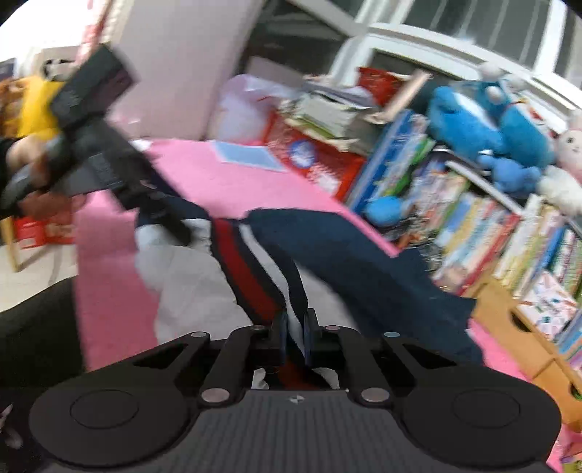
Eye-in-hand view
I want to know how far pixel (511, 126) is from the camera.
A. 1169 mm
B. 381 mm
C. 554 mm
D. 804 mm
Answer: B
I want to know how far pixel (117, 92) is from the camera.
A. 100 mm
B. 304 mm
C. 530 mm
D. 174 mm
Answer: D
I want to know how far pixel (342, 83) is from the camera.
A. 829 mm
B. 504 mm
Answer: A
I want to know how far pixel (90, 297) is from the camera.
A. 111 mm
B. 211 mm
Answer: B
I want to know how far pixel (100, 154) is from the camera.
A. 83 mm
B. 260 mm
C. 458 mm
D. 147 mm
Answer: D
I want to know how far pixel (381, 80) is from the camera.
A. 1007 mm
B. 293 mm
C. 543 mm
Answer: C
